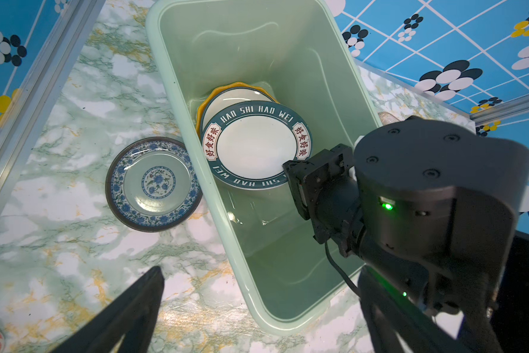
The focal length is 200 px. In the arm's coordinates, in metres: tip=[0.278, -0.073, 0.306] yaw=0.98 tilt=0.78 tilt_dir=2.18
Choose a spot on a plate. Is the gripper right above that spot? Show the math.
Plate: at (153, 191)
Spot straight below the gripper: (202, 232)
Error right in the picture ≈ -0.090 m
Error up in the picture ≈ 0.067 m
Picture right, in the arm's axes = (cos(yaw), sin(yaw)) = (cos(0.98), sin(0.98)) = (0.557, 0.830)
Picture up, in the arm's axes = (-sin(yaw), cos(yaw)) = (-0.830, 0.557)
Move = error right × picture right + error up × picture up = -0.090 × (0.557, 0.830) + 0.067 × (-0.830, 0.557) = (-0.106, -0.037) m
New position = tip + move = (0.278, -0.073) + (-0.106, -0.037) = (0.172, -0.110) m
Distance to move = √((-0.106)² + (-0.037)²) = 0.112 m
Lined up (within 0.02 m)? 0.112 ≥ 0.02, so no
